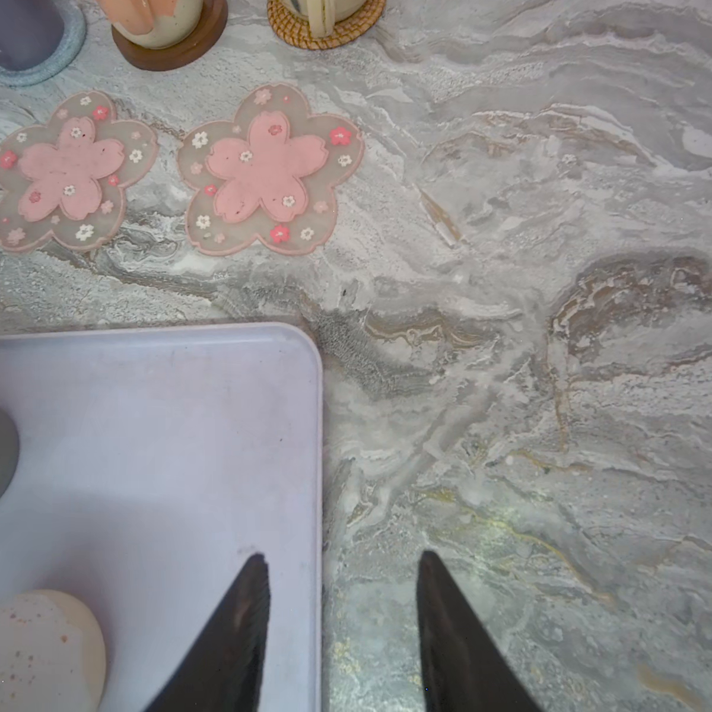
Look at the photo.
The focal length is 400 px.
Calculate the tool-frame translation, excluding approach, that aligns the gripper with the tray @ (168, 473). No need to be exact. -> 4 inches left, then 4 inches down
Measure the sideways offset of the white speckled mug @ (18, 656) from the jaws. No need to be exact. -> 6 inches left
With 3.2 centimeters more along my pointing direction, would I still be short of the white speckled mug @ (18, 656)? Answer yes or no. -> Yes
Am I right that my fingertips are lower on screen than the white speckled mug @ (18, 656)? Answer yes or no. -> No
